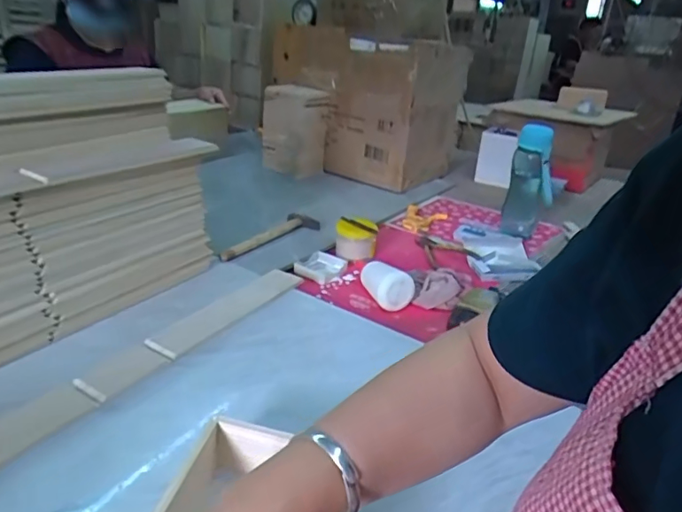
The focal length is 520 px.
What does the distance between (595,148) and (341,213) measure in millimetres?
747

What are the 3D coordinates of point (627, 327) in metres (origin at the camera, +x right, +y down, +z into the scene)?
(0.133, 0.033, 0.243)

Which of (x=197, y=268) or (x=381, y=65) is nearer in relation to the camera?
(x=197, y=268)

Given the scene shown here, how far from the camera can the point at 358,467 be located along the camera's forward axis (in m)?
0.311

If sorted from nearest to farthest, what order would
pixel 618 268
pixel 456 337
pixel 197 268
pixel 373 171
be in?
pixel 618 268 → pixel 456 337 → pixel 197 268 → pixel 373 171

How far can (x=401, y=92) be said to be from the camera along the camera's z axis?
4.162 ft

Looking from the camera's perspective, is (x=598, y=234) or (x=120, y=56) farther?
(x=120, y=56)

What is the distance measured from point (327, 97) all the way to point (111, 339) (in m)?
0.887

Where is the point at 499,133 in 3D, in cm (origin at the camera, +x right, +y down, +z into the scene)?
(46.7, -36.0, 153.2)

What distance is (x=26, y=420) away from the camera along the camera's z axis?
1.767 ft

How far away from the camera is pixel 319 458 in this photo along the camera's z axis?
0.309 metres

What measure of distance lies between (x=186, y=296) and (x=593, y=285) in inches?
25.71

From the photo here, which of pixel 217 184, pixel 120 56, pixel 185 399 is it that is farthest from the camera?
pixel 120 56

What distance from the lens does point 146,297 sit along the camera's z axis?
78.3cm

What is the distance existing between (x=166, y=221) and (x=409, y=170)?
74.4 centimetres

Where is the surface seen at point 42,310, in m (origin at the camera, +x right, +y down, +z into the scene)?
(-0.374, 0.068, 0.654)

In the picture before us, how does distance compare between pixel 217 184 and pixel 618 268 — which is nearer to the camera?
pixel 618 268

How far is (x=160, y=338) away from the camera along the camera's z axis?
68.4 cm

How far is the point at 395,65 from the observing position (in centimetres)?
125.9

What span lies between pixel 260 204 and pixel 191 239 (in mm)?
423

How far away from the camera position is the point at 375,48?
1.266 m

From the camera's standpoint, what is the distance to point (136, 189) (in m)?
0.728

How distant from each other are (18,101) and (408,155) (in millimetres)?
896
